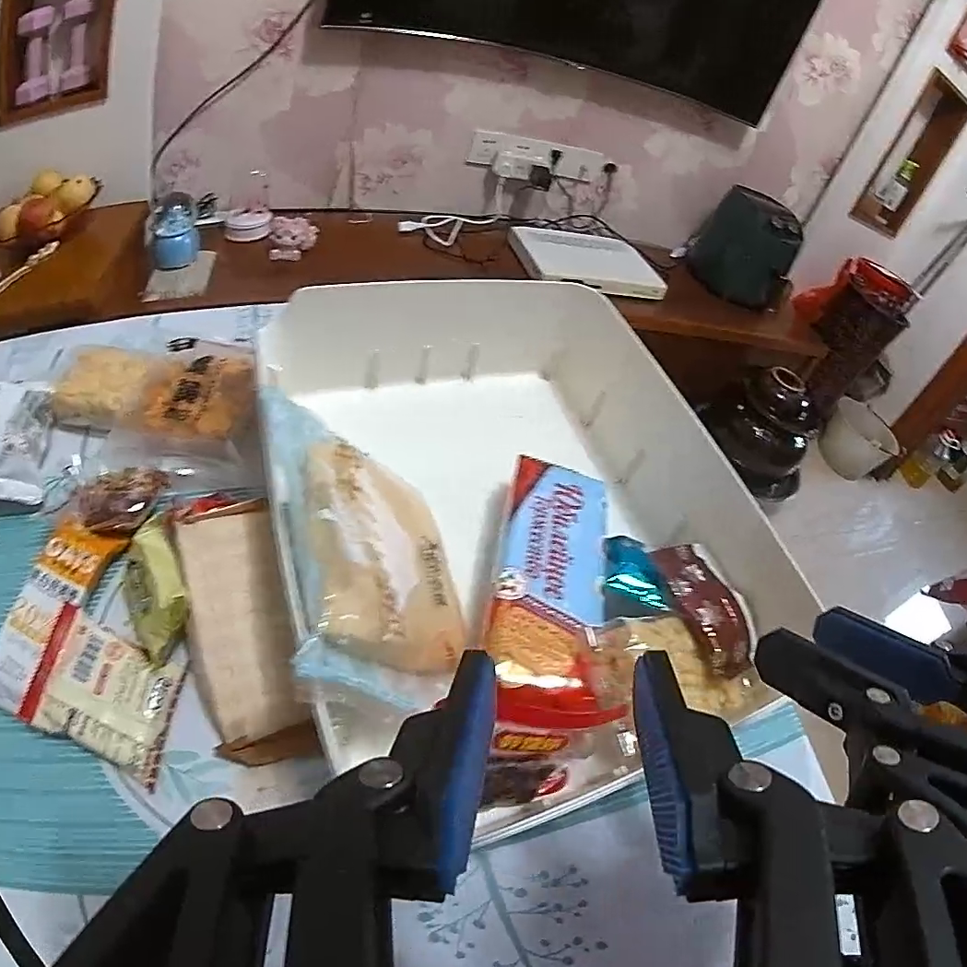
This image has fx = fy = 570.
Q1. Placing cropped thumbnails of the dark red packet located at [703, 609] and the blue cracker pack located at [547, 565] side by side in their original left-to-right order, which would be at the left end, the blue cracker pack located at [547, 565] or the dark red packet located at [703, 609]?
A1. the blue cracker pack

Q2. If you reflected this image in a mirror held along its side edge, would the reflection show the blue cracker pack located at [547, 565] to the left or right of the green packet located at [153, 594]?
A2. left

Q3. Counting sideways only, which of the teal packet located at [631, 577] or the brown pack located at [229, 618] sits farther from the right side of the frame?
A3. the brown pack

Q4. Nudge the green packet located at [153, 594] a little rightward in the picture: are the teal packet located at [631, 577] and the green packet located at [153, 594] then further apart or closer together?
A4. closer together

